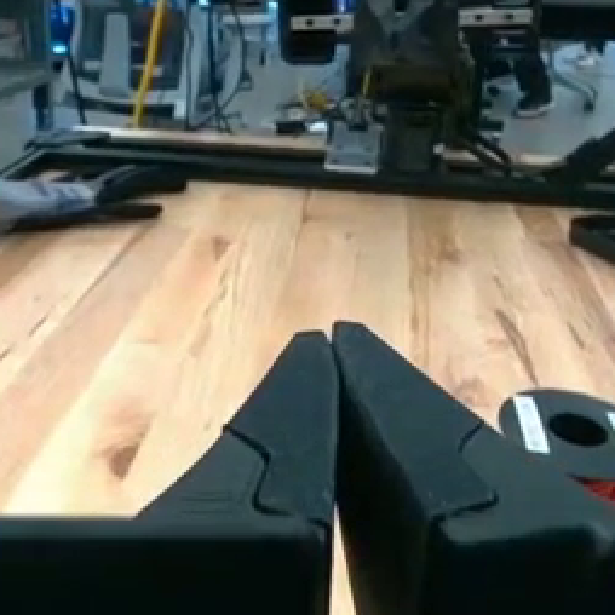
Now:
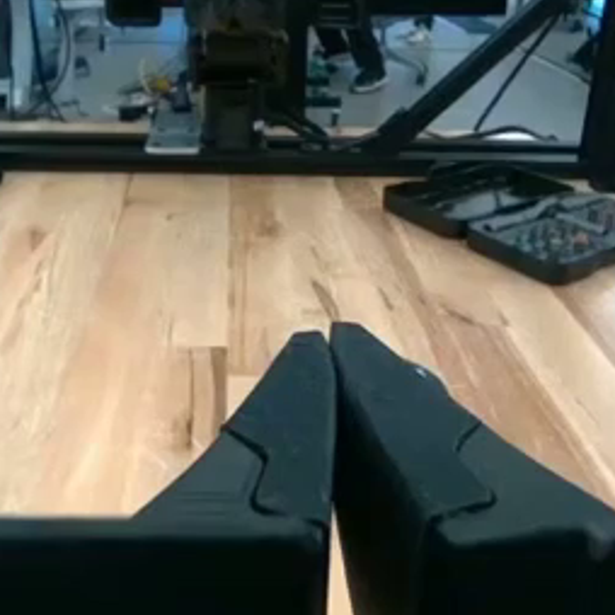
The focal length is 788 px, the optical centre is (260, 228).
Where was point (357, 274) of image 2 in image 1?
[543, 308]
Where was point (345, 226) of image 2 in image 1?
[529, 257]
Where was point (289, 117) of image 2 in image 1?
[472, 142]
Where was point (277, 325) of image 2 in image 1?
[461, 352]
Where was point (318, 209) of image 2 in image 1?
[500, 237]
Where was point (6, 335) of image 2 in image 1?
[194, 339]
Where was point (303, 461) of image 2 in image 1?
on the gripper
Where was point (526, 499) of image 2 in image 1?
on the gripper
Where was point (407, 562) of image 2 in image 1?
on the gripper
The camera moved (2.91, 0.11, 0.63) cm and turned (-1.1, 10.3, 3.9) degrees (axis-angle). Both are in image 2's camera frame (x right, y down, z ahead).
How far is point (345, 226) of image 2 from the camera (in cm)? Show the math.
Same point in image 1: (529, 257)
Lens distortion: small
With the camera's turn undone = (529, 257) rotated by (1.1, -10.3, -3.9) degrees = (379, 228)
Disparity in x = 379 - 345 = 34 px
Pixels from centre = 379 - 260 = 119 px
Depth = (focal length * move right - pixels from centre * move ahead) / disparity = (788 * 2.91 - 119 * 0.63) / 34 = (2293.08 - 74.97) / 34 = 2218.11 / 34 = 65.2 cm
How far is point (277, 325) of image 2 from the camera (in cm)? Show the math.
Same point in image 1: (461, 352)
Lens distortion: small
With the camera's turn undone = (461, 352) rotated by (1.1, -10.3, -3.9) degrees = (322, 324)
Disparity in x = 322 - 277 = 45 px
Pixels from centre = 322 - 260 = 62 px
Depth = (focal length * move right - pixels from centre * move ahead) / disparity = (788 * 2.91 - 62 * 0.63) / 45 = (2293.08 - 39.06) / 45 = 2254.02 / 45 = 50.1 cm
